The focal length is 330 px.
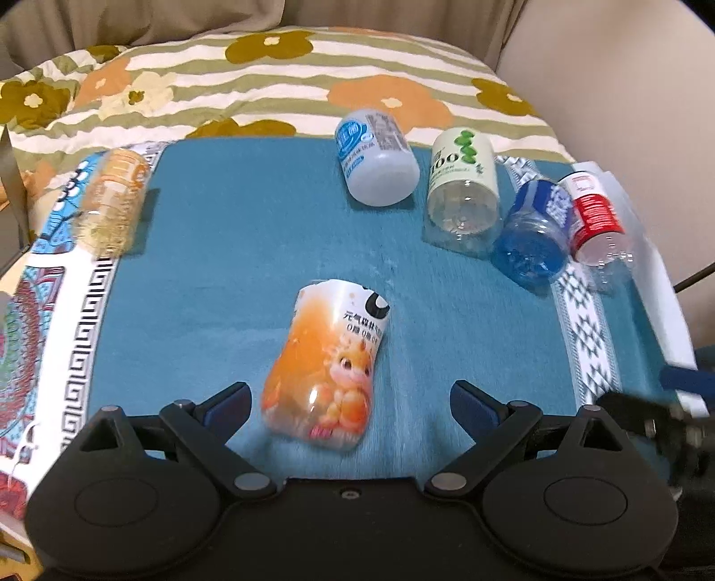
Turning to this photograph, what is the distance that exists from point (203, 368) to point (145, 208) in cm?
17.0

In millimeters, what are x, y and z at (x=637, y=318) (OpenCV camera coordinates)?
(318, 10, 268)

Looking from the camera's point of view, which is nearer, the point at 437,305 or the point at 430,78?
the point at 437,305

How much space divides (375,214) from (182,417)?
23.6 centimetres

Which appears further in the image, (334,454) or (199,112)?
(199,112)

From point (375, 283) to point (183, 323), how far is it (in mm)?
147

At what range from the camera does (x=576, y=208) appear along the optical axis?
275 mm

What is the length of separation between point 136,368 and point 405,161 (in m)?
0.254

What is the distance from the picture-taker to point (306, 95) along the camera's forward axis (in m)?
0.646

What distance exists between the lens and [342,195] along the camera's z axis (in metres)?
0.285

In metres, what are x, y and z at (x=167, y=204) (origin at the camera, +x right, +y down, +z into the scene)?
(-0.168, -0.096, 0.263)

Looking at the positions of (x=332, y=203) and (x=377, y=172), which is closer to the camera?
(x=377, y=172)

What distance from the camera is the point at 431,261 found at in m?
0.267

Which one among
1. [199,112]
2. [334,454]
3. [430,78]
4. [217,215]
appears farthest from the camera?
[430,78]

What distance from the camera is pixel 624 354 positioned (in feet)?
0.827

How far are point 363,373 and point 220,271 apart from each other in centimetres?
14.2

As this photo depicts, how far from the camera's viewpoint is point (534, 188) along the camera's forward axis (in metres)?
0.254

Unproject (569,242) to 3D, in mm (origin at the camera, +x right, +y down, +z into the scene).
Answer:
(179, -55, 226)

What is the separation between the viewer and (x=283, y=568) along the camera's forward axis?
0.129ft

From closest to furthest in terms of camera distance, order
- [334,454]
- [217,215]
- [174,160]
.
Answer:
1. [334,454]
2. [217,215]
3. [174,160]

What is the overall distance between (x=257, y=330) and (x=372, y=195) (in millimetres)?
142

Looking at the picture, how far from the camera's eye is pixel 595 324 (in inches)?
10.35

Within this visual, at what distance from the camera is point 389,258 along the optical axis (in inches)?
10.35
